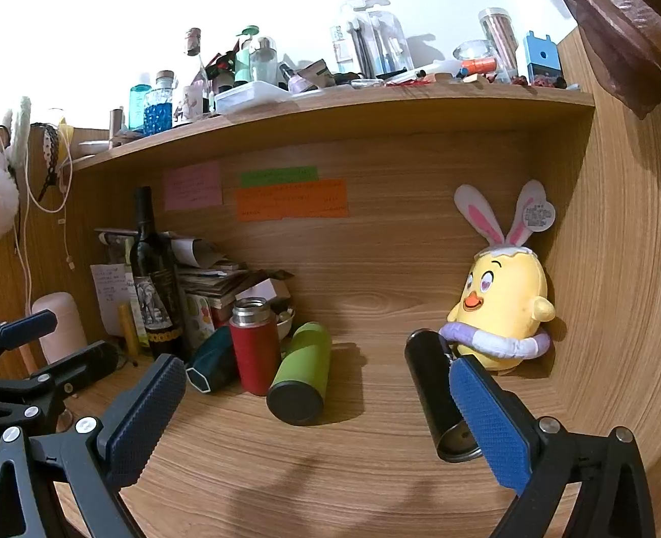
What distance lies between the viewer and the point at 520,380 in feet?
1.197

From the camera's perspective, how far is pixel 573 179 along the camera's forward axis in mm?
290

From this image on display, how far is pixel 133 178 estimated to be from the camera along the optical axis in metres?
0.582

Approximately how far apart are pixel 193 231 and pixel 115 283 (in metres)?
0.196

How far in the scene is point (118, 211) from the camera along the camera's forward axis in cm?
54.4

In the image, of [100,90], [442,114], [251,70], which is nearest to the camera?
[442,114]

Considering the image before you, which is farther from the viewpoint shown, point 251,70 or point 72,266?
point 72,266

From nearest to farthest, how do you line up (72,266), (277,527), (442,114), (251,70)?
(277,527) < (442,114) < (251,70) < (72,266)

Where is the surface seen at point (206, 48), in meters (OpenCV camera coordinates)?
(-0.256, -0.467, 0.504)

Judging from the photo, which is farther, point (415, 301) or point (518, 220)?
point (415, 301)

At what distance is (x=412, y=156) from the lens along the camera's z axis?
1.559ft

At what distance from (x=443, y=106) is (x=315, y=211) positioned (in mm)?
304

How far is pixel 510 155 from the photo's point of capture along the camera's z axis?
1.413 feet

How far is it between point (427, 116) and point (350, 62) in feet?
0.600

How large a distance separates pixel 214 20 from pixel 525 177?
689mm

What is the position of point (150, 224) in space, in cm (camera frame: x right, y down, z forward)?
(-27.8, -7.0, 42.5)

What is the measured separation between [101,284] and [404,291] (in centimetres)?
56.9

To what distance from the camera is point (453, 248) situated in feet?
1.640

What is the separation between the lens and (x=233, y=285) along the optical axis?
518 millimetres

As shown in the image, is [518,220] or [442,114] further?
[518,220]

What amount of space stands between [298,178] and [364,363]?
0.327 m

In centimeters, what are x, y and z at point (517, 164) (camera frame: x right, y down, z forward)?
(31.1, -17.2, 43.2)

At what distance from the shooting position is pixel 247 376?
39.1 cm
